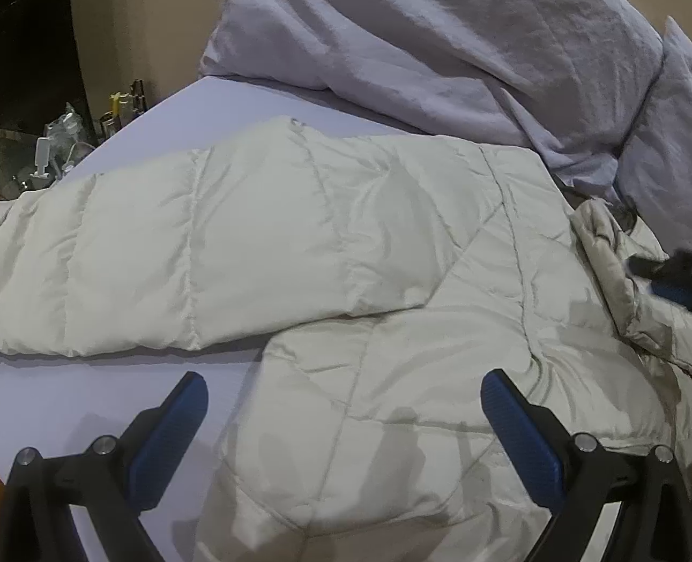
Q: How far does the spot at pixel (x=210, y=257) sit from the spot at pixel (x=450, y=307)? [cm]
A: ~14.7 cm
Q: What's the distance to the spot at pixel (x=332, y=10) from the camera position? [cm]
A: ~28.9 cm
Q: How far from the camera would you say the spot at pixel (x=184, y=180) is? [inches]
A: ~8.7 in
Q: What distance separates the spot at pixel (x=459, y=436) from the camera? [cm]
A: ~13.9 cm
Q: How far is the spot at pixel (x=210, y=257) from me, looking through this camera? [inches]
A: ~7.2 in
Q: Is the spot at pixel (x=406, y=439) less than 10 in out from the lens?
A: yes
